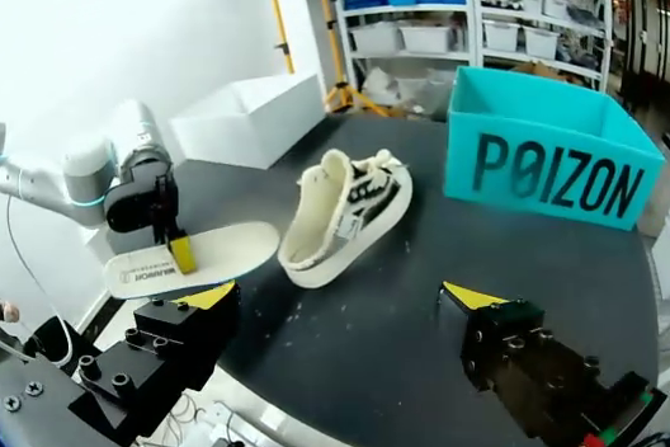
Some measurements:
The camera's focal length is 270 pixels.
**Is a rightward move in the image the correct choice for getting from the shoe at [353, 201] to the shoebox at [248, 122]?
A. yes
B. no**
B

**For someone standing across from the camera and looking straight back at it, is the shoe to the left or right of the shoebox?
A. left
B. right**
A

